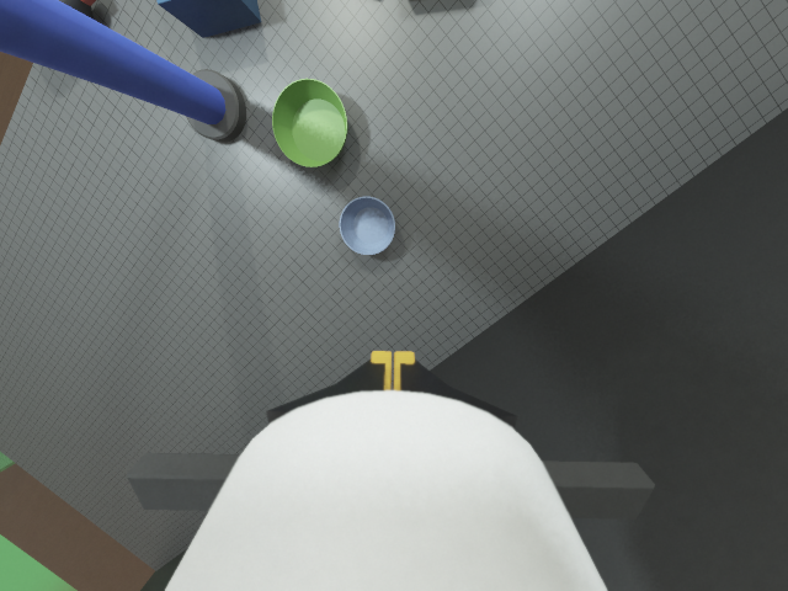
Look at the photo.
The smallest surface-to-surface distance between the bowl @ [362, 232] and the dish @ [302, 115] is 60 mm.
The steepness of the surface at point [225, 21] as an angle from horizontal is 90 degrees.
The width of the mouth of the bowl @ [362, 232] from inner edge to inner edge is 80 mm.
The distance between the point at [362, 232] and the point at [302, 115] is 188 mm.
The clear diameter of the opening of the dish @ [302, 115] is 105 mm.
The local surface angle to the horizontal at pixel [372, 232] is 0 degrees.
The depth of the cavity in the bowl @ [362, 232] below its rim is 27 mm.
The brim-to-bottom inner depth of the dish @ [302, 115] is 33 mm.
